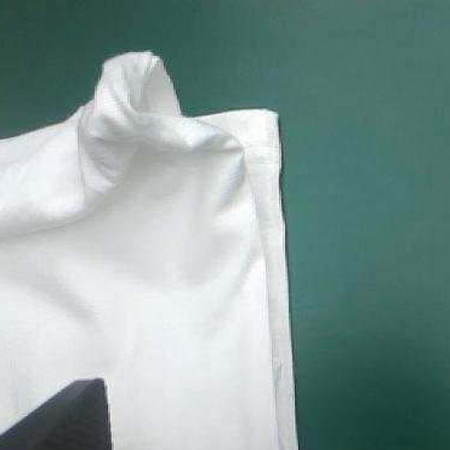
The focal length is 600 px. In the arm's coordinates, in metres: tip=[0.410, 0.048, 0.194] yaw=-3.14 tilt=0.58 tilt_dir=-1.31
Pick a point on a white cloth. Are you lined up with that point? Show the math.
White cloth: at (104, 243)
Where the gripper would land: (325, 403)
Error right in the picture: about -0.087 m
Error up in the picture: about 0.060 m
Picture right, in the arm's axes = (cos(yaw), sin(yaw)) = (cos(-3.14), sin(-3.14)) = (-1.000, -0.002)
Picture up, in the arm's axes = (-sin(yaw), cos(yaw)) = (0.002, -1.000)
Move = error right * picture right + error up * picture up = -0.087 * (-1.000, -0.002) + 0.060 * (0.002, -1.000) = (0.087, -0.060) m
Target = tip + move = (0.410, 0.048) + (0.087, -0.060) = (0.497, -0.012) m
Distance to move = sqrt(0.087^2 + (-0.060)^2) = 0.106 m
Lined up (within 0.02 m)? 0.106 >= 0.02, so no
